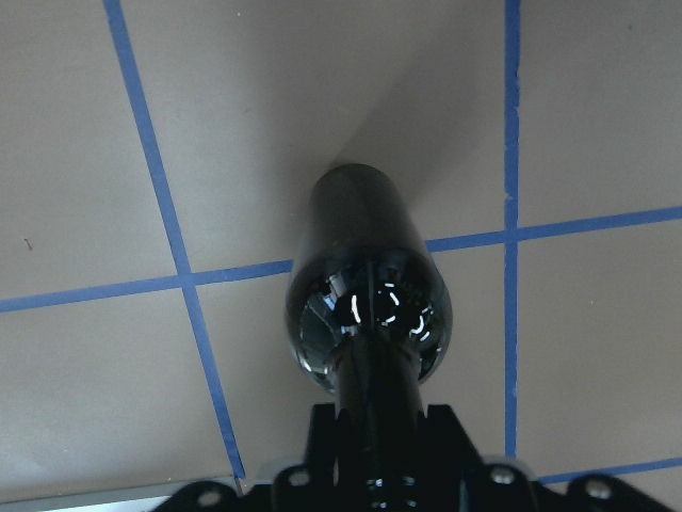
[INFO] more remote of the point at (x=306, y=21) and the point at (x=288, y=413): The point at (x=288, y=413).
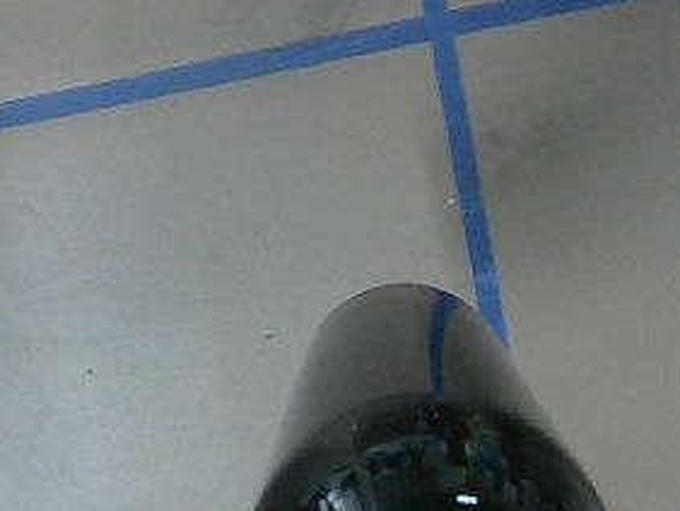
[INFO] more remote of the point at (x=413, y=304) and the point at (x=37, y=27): The point at (x=37, y=27).
